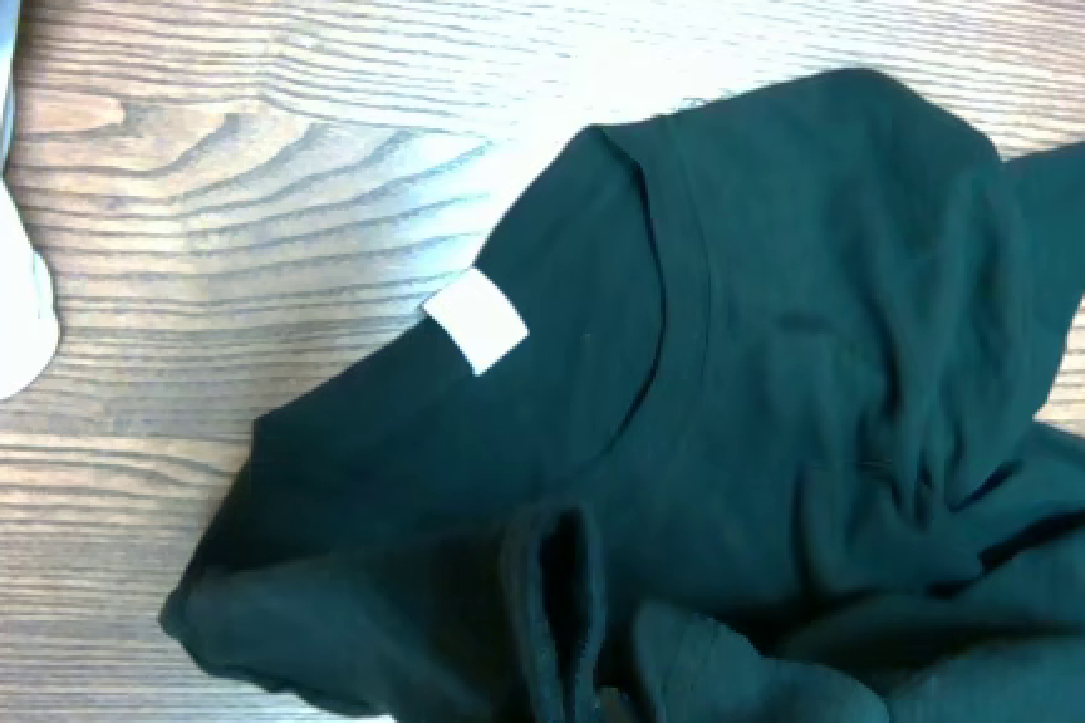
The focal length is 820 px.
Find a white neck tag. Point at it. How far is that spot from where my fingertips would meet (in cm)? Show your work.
Where the fingertips would meet: at (565, 720), depth ~ 9.5 cm
White neck tag: at (473, 312), depth ~ 31.6 cm
Ahead = object depth - fingertip depth = 31.6 - 9.5 = 22.1 cm
Right of the fingertips ~ -3.8 cm
Down from the fingertips ~ -8.0 cm
Straight-line distance = sqrt(ahead**2 + right**2 + down**2) = sqrt(22.1**2 + (-3.8)**2 + (-8.0)**2) = 23.8 cm
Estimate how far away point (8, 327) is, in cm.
27.5
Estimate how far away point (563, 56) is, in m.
0.315
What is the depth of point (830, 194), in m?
0.332
